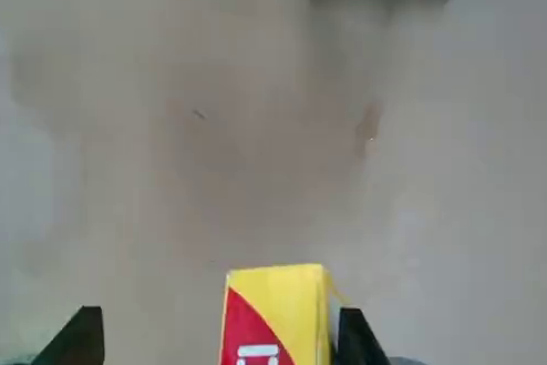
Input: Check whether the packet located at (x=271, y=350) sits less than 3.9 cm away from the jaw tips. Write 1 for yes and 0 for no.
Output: 1
